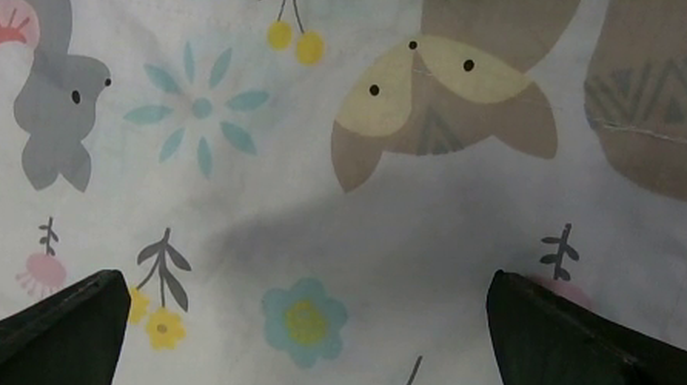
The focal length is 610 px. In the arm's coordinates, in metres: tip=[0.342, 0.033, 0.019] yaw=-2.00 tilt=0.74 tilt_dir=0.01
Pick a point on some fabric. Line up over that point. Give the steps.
Fabric: at (307, 140)
Where the gripper would land: (326, 266)
Gap right in the image ≈ -0.005 m
Gap up in the image ≈ 0.033 m
Image right, in the arm's axes = (cos(yaw), sin(yaw)) = (cos(-2.00), sin(-2.00)) = (-0.416, -0.909)
Image up, in the arm's axes = (-sin(yaw), cos(yaw)) = (0.909, -0.416)
Move = gap right × image right + gap up × image up = -0.005 × (-0.416, -0.909) + 0.033 × (0.909, -0.416) = (0.032, -0.009) m
New position = tip + move = (0.342, 0.033) + (0.032, -0.009) = (0.374, 0.024) m
Distance to move = √(0.032² + (-0.009)²) = 0.033 m
Lined up already (within 0.02 m)? 0.033 ≥ 0.02, so no
